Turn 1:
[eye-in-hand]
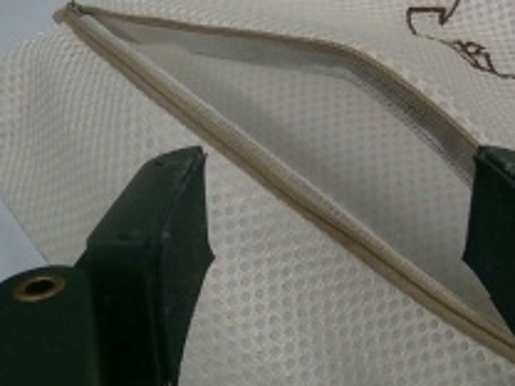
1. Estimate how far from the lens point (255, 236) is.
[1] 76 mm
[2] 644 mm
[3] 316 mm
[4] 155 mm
[4] 155 mm
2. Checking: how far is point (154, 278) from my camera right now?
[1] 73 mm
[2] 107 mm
[1] 73 mm
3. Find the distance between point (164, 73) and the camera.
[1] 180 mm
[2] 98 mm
[1] 180 mm
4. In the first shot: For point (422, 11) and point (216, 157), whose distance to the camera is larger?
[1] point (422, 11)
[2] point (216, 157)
[1] point (422, 11)
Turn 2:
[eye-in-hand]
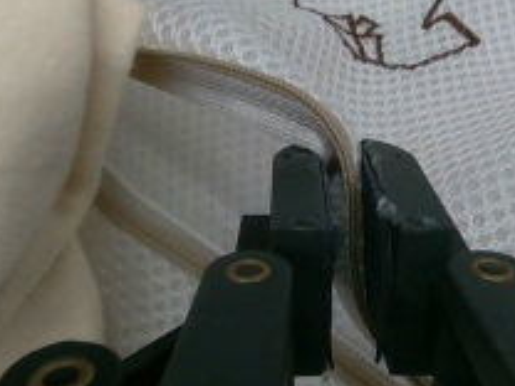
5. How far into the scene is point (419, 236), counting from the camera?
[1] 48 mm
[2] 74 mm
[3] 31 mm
[2] 74 mm
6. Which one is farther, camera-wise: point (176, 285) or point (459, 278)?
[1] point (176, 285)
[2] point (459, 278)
[1] point (176, 285)
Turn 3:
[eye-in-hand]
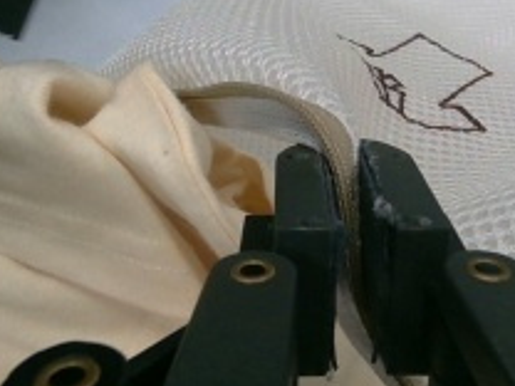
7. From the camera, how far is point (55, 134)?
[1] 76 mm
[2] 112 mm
[2] 112 mm
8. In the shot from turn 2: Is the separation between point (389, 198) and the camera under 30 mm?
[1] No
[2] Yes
[1] No
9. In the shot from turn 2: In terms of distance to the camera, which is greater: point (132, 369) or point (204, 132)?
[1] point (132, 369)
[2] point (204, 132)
[2] point (204, 132)
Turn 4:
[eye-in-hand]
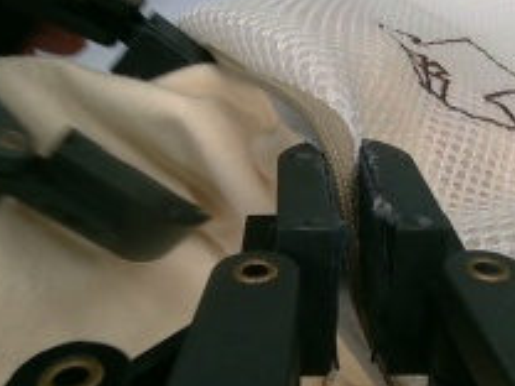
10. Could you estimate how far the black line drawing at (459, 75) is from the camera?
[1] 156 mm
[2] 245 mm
[2] 245 mm
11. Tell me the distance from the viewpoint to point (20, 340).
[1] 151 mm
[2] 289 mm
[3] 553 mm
[1] 151 mm
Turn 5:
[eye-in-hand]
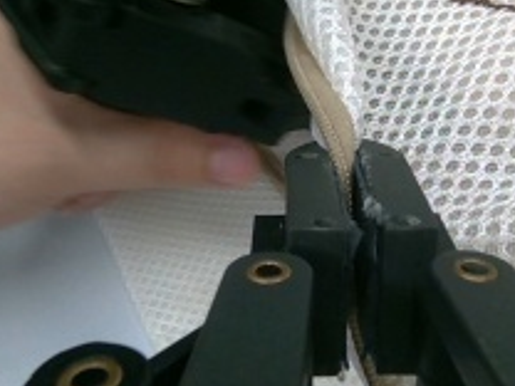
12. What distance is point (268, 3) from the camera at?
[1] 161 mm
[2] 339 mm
[1] 161 mm
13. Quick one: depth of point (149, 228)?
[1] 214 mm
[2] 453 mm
[1] 214 mm
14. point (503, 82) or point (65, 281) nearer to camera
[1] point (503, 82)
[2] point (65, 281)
[1] point (503, 82)
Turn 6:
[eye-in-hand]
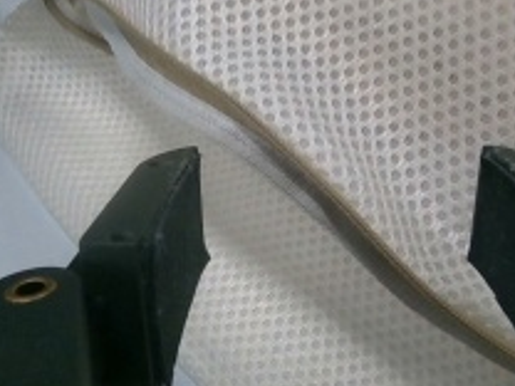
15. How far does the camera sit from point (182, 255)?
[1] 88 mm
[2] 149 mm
[1] 88 mm
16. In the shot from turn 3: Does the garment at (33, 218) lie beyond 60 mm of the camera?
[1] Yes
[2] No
[1] Yes
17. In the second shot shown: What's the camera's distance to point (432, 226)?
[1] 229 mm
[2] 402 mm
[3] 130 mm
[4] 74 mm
[4] 74 mm
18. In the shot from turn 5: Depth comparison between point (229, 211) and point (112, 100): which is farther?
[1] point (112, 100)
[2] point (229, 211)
[2] point (229, 211)
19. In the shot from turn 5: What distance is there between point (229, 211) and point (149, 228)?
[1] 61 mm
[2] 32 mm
[2] 32 mm
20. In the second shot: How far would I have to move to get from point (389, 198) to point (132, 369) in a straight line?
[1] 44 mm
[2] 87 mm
[1] 44 mm
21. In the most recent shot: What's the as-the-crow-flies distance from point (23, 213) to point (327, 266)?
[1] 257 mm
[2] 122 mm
[2] 122 mm
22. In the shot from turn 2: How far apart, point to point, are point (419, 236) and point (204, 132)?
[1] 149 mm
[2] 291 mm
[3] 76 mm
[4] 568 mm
[3] 76 mm
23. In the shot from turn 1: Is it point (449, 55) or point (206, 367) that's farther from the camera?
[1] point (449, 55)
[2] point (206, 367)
[1] point (449, 55)
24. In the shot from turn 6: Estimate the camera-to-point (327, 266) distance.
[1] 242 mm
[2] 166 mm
[2] 166 mm
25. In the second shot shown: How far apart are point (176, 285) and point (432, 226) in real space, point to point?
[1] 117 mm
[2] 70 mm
[2] 70 mm
